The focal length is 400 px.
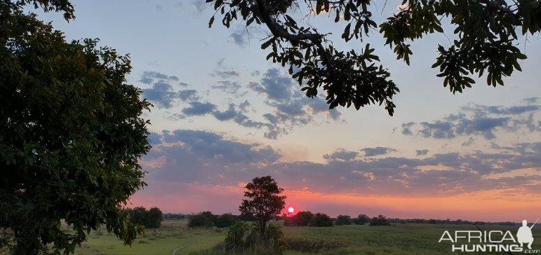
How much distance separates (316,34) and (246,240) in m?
35.5

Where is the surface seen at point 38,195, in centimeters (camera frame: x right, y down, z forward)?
(-619, 181, 1051)

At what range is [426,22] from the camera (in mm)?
5298

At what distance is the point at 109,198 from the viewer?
11717mm

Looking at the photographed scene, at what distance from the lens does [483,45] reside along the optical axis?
12.8ft

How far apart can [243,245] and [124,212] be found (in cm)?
2568

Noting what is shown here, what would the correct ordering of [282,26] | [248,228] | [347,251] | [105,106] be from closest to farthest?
[282,26] < [105,106] < [347,251] < [248,228]

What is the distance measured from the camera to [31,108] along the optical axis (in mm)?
10712

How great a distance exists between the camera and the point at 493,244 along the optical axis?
211 centimetres

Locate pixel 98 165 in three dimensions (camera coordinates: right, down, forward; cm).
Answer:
(-550, 122, 1260)

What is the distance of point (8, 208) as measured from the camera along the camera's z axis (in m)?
10.4

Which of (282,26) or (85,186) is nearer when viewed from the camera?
(282,26)

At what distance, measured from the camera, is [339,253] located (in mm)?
32575

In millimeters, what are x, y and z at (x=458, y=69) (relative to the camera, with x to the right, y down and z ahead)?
(2116, -651, 4466)

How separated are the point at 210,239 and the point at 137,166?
1562 inches

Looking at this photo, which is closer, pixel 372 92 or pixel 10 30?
pixel 372 92

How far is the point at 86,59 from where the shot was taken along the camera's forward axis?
49.5ft

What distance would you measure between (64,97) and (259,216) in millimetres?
42659

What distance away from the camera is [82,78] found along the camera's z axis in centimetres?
1114

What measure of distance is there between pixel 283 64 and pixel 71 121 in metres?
7.99

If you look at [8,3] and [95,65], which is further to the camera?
[95,65]

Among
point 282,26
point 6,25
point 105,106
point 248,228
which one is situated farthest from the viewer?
point 248,228

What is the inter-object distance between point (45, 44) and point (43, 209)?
4.90m
